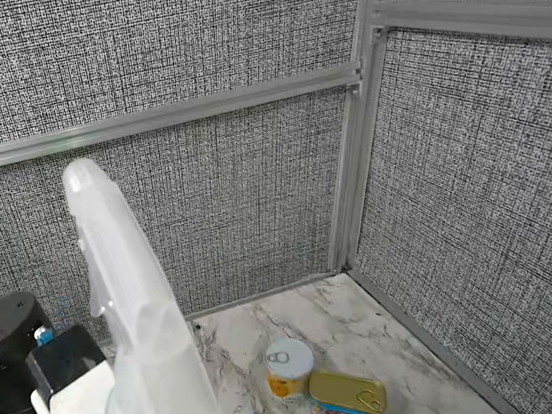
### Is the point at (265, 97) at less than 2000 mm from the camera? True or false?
True

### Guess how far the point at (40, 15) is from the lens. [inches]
Approx. 20 in

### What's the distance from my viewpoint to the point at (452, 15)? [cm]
Approx. 63 cm

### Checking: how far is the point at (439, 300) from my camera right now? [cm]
Approx. 77 cm

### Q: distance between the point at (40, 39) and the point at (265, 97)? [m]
Approx. 0.38 m

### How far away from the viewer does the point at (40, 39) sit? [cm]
Approx. 51 cm

